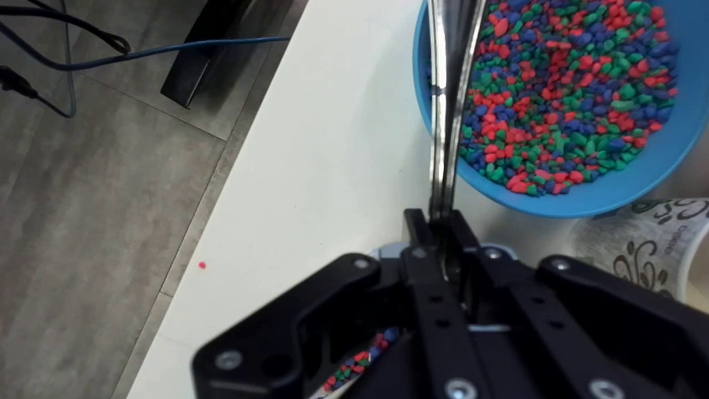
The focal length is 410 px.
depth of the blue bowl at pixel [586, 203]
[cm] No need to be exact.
24 centimeters from the camera.
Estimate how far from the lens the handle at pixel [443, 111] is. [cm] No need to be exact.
It's roughly 14 centimeters from the lens.
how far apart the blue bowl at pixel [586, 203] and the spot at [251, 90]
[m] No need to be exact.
I get 1.01 meters.
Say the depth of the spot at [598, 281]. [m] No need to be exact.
The spot at [598, 281] sits about 0.11 meters away.
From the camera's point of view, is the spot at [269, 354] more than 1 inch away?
yes
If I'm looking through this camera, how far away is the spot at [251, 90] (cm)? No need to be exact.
About 110 centimeters from the camera.
